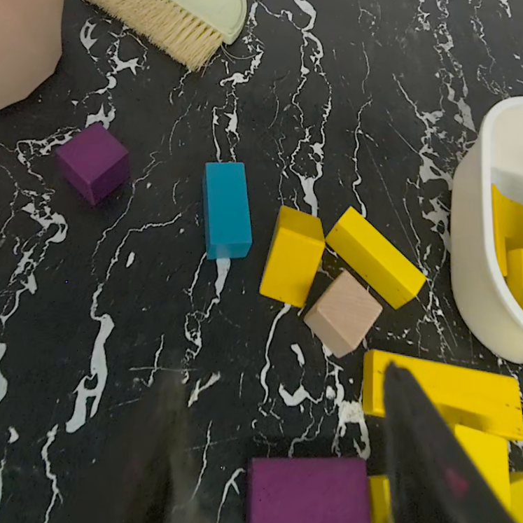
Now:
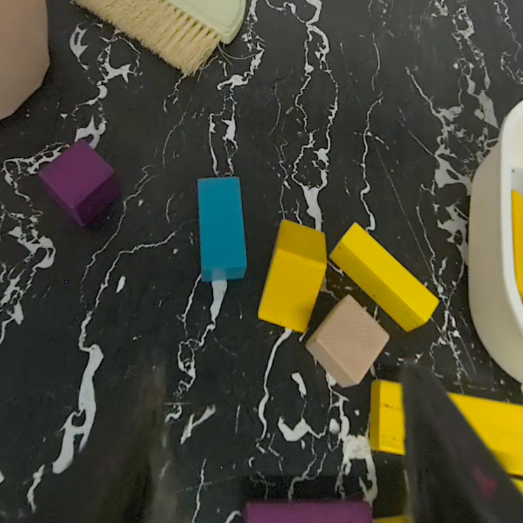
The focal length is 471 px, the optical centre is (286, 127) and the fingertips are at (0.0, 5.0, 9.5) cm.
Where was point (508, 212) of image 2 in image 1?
[488, 202]
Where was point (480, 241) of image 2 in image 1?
[462, 229]
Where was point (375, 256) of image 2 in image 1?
[369, 237]
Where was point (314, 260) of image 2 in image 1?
[314, 239]
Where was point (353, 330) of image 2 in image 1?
[350, 301]
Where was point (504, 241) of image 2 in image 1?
[485, 227]
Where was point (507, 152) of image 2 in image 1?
[487, 149]
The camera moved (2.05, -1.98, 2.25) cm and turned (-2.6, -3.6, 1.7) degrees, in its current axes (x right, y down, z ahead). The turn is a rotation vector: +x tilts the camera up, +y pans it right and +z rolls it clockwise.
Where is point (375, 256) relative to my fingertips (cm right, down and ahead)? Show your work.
In image 1: (369, 237)
Lens distortion: small
Corrected for the turn = (369, 237) rotated by (2.6, 3.6, -1.7) degrees = (402, 213)
Parallax in y = 213 - 256 = -43 px
Pixels from centre = 213 - 127 = 86 px
Depth = (focal length · move down - pixels from centre · move ahead) / parallax = (471 · (-1.98) - 86 · 2.25) / (-43) = (-932.58 - 193.5) / (-43) = -1126.08 / (-43) = 26.2 cm
Right of the camera ≈ 4.9 cm
Down from the camera ≈ 6.8 cm
Offset = (right, down, depth) - fingertips = (4.9, 6.8, 26.2) - (0.0, 5.0, 9.5) = (4.9, 1.8, 16.7) cm
Would closing now pinch that exact spot? no
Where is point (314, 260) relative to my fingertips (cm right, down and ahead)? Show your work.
In image 1: (314, 239)
Lens distortion: small
Corrected for the turn = (314, 239) rotated by (2.6, 3.6, -1.7) degrees = (346, 216)
Parallax in y = 216 - 260 = -44 px
Pixels from centre = 216 - 127 = 89 px
Depth = (focal length · move down - pixels from centre · move ahead) / parallax = (471 · (-1.98) - 89 · 2.25) / (-44) = (-932.58 - 200.25) / (-44) = -1132.83 / (-44) = 25.7 cm
Right of the camera ≈ 1.5 cm
Down from the camera ≈ 6.8 cm
Offset = (right, down, depth) - fingertips = (1.5, 6.8, 25.7) - (0.0, 5.0, 9.5) = (1.5, 1.8, 16.2) cm
Would closing now pinch that exact spot? no
